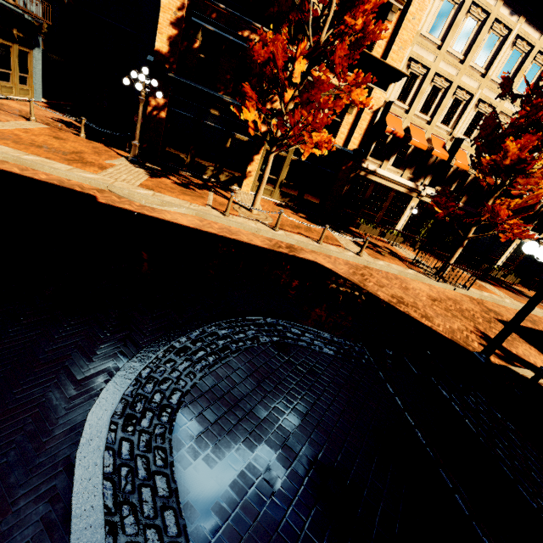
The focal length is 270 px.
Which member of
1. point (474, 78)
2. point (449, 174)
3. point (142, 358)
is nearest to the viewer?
point (142, 358)

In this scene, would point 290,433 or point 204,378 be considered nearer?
point 290,433

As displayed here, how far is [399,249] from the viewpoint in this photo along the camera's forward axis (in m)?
16.7

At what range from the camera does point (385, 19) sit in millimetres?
12773

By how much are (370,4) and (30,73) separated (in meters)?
19.7

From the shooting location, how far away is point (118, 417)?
2.94 meters

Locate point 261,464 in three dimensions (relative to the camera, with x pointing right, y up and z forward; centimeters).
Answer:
(-11, -213, 299)

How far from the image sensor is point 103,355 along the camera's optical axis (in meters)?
3.57

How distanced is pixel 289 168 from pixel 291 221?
13.4 ft

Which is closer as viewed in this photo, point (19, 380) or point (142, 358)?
point (19, 380)

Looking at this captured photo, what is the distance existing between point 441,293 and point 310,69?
403 inches

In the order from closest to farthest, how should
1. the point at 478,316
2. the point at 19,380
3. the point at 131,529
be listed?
1. the point at 131,529
2. the point at 19,380
3. the point at 478,316

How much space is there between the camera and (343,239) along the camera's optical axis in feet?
44.4

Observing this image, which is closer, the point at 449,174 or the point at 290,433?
the point at 290,433

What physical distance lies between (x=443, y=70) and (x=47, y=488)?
20435 millimetres

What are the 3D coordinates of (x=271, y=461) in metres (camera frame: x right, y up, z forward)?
(0.00, -2.14, 3.06)

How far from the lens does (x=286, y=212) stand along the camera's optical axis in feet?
47.4

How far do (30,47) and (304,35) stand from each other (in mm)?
15808

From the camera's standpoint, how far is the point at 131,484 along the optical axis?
247 centimetres

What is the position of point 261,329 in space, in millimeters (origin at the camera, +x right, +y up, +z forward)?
(-185, -1102, 5148)

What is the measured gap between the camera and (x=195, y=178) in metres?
13.9

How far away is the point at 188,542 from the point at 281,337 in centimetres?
320

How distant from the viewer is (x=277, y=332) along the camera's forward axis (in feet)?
17.3
